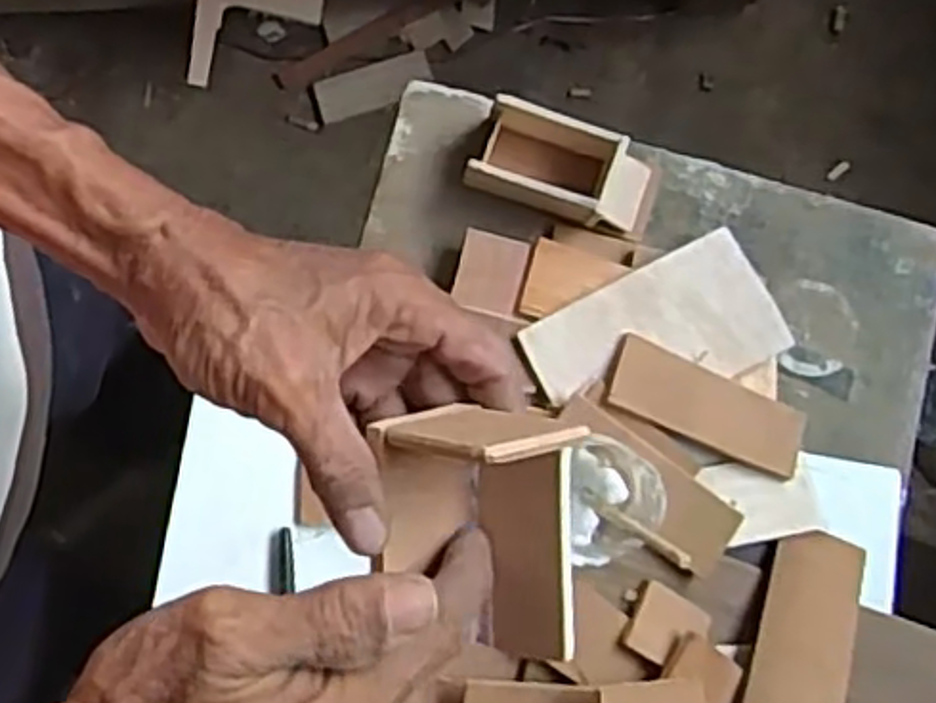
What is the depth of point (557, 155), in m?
0.623
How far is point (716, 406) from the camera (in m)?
0.603
